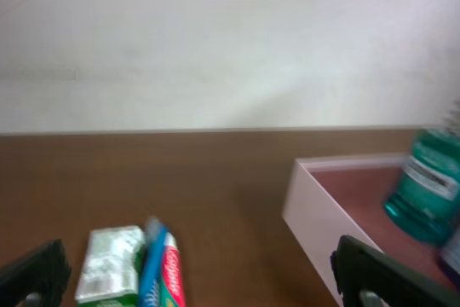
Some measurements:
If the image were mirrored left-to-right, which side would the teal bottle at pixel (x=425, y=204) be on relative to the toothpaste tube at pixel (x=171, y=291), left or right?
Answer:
Left.
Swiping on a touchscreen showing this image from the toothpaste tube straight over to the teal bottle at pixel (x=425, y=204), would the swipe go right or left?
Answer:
Right.
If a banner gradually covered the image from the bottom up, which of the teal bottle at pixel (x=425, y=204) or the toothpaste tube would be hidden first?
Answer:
The toothpaste tube.
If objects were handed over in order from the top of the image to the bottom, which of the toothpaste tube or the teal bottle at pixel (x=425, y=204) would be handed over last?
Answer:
The toothpaste tube.
